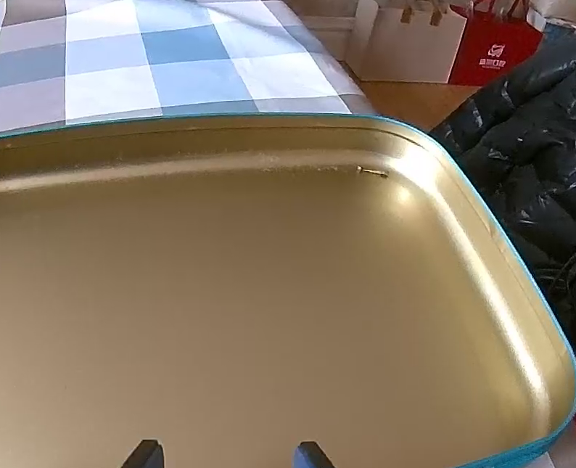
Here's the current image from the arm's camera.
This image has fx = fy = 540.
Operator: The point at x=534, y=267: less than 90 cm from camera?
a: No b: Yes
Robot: b
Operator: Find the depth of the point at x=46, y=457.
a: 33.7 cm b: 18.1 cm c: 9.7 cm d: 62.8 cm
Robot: b
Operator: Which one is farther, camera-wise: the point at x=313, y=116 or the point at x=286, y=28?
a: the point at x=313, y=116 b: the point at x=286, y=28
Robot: b
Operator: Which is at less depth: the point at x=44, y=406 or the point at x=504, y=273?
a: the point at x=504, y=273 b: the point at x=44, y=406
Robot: b
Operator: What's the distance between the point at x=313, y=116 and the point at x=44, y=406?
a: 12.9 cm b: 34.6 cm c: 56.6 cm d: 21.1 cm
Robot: d
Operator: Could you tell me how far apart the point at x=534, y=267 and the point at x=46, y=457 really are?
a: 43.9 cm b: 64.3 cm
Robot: b
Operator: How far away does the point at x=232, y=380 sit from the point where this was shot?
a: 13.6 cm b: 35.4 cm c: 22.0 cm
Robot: c
